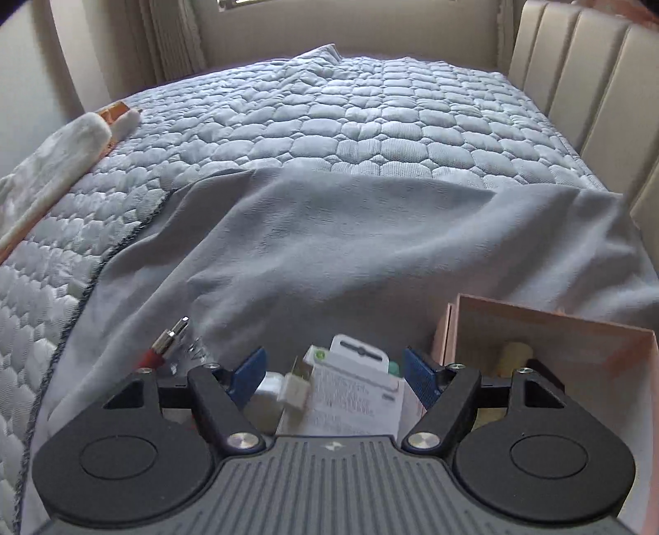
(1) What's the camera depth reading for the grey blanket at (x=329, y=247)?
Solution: That's 258 millimetres.
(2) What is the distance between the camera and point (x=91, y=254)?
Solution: Close to 341 millimetres.
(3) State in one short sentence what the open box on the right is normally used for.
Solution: It is used for holding and storing small items.
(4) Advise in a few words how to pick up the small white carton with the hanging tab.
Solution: Grip its sides gently, without crushing it.
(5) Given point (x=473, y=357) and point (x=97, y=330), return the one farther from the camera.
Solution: My answer is point (x=97, y=330).
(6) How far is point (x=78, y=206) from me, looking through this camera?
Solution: I'd say 436 millimetres.
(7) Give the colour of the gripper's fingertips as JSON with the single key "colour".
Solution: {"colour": "blue"}
